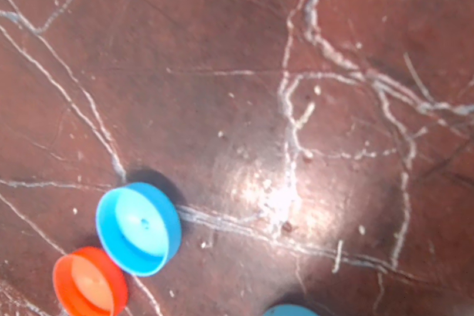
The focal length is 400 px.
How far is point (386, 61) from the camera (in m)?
0.087
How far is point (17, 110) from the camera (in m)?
0.135
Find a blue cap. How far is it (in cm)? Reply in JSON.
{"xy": [138, 219], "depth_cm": 12.5}
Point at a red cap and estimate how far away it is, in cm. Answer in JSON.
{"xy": [91, 288], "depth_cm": 14.2}
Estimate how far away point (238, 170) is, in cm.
10.9
